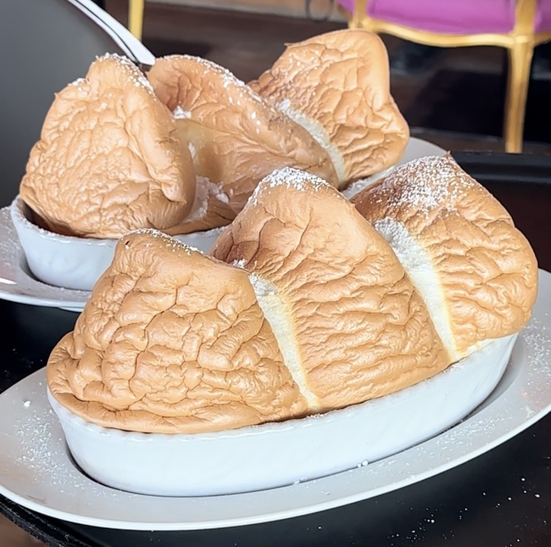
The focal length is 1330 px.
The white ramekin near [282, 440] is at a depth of 25.7 inches.
